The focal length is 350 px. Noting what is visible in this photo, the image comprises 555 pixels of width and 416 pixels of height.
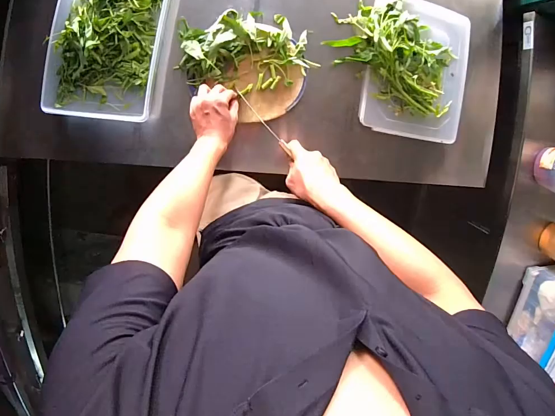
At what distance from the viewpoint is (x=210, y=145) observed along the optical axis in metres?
0.612

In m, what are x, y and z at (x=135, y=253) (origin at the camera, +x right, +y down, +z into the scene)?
(-0.165, 0.054, 0.378)

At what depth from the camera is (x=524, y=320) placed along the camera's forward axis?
2.956ft

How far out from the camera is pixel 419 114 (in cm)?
77.1

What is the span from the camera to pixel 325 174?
2.014 ft

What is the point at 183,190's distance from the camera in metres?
0.477

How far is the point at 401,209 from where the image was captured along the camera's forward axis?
164.2 cm

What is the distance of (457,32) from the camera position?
0.718 m

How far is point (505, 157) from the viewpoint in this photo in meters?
0.875

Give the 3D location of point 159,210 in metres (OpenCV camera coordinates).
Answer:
(-0.153, 0.005, 0.432)

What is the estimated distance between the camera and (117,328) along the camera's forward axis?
9.38 inches

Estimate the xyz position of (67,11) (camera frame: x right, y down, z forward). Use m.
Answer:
(-0.500, -0.434, 0.593)

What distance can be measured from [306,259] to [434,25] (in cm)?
69.9
